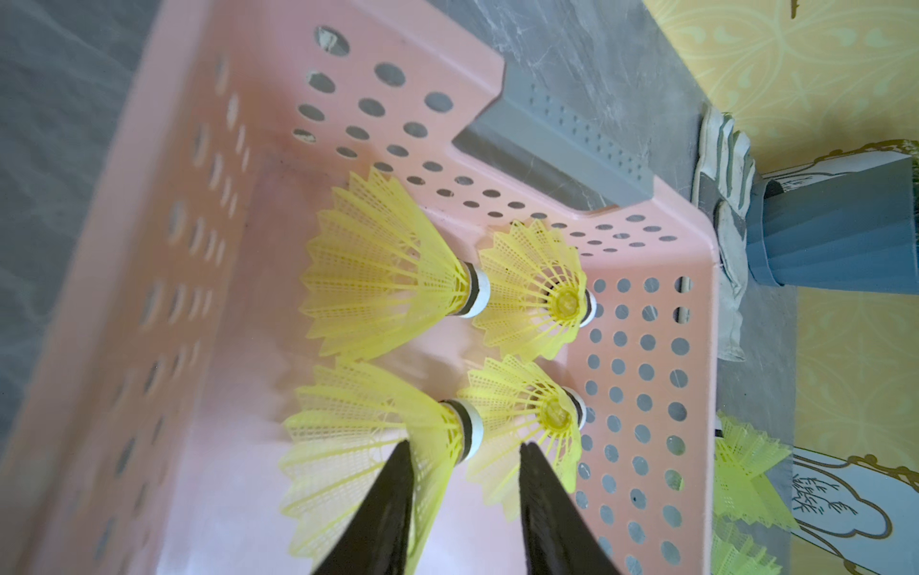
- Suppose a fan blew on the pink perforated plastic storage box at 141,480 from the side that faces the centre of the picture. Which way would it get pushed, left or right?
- left
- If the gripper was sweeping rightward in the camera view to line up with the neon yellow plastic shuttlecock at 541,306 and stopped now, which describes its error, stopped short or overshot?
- stopped short
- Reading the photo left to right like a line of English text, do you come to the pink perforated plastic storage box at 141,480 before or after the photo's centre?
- before
